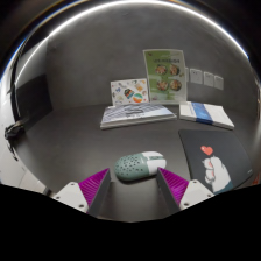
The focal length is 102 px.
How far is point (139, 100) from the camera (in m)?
0.57
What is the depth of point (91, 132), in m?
0.36
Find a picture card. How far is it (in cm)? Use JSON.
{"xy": [128, 91], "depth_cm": 55.4}
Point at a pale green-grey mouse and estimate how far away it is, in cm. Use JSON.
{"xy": [139, 167], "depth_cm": 17.5}
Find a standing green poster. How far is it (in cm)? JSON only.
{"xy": [164, 77], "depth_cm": 44.9}
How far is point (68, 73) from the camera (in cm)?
57.3
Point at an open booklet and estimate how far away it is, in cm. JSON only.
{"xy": [135, 114], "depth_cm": 42.5}
